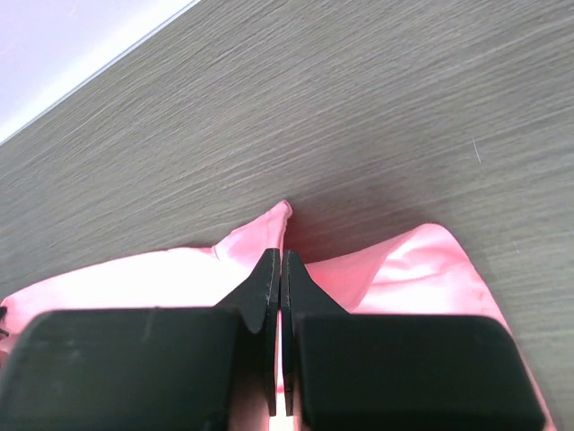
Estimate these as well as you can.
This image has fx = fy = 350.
camera to the spot at pixel (395, 215) distance pls
Roughly is fine.
The camera sees the spot at pixel (395, 215) at a depth of 10in.

camera to the spot at pixel (211, 278) distance pls
Roughly is fine.
The camera sees the spot at pixel (211, 278) at a depth of 13in.

camera to the spot at pixel (285, 286) distance pls
Roughly is fine.
The camera sees the spot at pixel (285, 286) at a depth of 4in.

camera to the spot at pixel (319, 161) distance pls
Roughly is fine.
The camera sees the spot at pixel (319, 161) at a depth of 11in.

camera to the spot at pixel (317, 123) distance pls
Roughly is fine.
The camera sees the spot at pixel (317, 123) at a depth of 11in.

camera to the spot at pixel (382, 94) distance pls
Roughly is fine.
The camera sees the spot at pixel (382, 94) at a depth of 10in.

